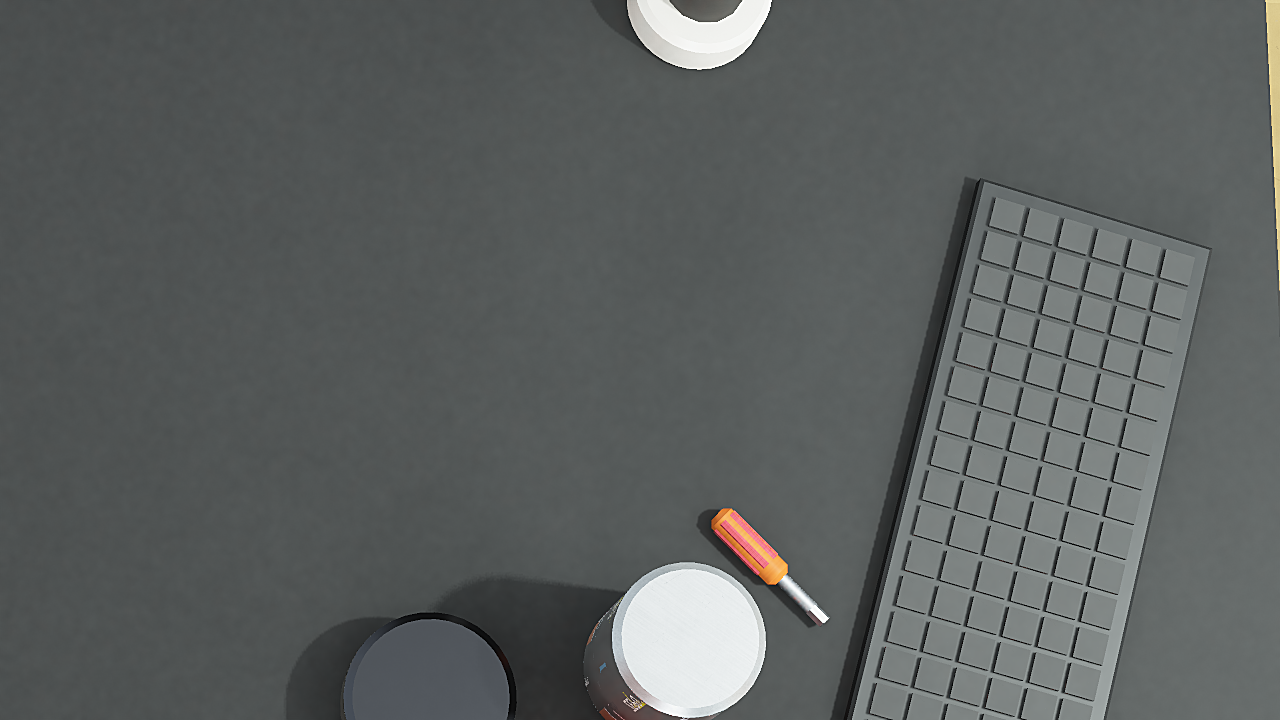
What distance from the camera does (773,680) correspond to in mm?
1650

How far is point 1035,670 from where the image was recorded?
165.5 centimetres

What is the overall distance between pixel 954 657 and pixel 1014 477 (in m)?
0.10

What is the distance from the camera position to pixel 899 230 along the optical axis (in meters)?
1.71

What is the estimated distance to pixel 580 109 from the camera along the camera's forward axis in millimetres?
1703

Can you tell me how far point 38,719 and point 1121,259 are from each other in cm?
60.6

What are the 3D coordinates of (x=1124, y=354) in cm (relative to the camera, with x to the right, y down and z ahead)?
(25.3, -0.3, 170.0)

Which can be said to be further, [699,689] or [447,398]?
[447,398]

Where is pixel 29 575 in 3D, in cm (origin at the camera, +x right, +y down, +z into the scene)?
(-30.1, 10.6, 160.6)

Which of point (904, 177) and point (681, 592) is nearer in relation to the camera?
point (681, 592)

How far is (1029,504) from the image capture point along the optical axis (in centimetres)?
167.7

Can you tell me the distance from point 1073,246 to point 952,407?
0.365 ft

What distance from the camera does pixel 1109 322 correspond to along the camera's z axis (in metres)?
1.71

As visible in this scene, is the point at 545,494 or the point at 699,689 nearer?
the point at 699,689

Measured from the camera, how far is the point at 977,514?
5.474 feet

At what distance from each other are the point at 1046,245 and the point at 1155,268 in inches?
2.33

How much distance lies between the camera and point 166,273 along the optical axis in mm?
1650
